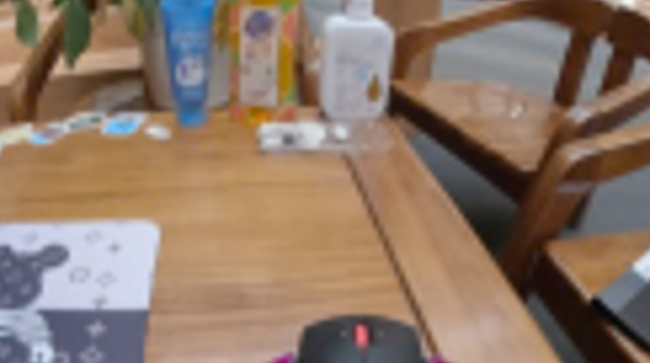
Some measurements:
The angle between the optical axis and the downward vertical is 60 deg.
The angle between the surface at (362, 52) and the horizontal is 89 deg.
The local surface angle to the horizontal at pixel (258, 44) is 90 deg.
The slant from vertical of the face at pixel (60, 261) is 90 deg.
